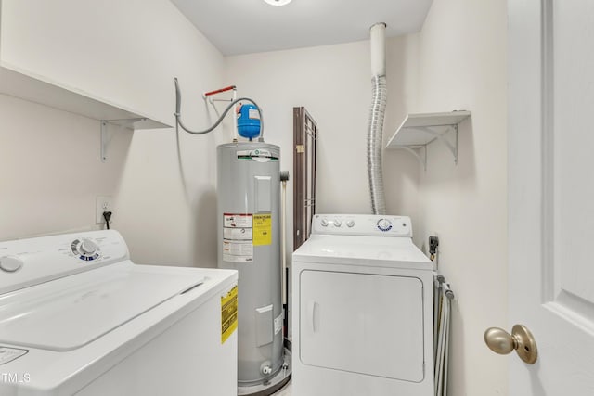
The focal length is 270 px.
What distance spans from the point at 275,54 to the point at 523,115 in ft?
7.87

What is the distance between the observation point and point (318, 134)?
2.47 m

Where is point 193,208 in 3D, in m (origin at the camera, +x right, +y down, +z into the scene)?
(-0.79, 0.08, 2.05)

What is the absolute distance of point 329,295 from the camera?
1499 millimetres

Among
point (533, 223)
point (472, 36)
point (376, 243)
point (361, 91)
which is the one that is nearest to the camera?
point (533, 223)

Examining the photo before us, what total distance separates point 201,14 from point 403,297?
2327 millimetres

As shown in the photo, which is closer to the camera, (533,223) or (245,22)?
(533,223)

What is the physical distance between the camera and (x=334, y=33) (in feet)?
7.36

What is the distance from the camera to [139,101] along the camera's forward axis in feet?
5.08

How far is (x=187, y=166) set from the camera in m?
1.99

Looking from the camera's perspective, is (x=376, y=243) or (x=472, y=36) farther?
(x=376, y=243)

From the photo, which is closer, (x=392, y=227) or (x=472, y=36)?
(x=472, y=36)

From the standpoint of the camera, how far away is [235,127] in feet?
7.88

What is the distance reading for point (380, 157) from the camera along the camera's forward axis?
217cm

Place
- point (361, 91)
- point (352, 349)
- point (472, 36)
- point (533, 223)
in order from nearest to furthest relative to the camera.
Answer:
point (533, 223)
point (472, 36)
point (352, 349)
point (361, 91)

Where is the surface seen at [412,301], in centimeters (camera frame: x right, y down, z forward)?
(60, 54, 139)

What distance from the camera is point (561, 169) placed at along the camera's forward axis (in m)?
0.45

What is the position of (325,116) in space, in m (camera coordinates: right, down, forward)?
(0.26, -0.75, 2.45)

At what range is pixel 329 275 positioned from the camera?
150 cm

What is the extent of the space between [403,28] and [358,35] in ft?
1.16

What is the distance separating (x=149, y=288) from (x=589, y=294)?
1049 mm

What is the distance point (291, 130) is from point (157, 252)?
1.53 metres

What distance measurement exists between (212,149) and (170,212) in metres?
0.76
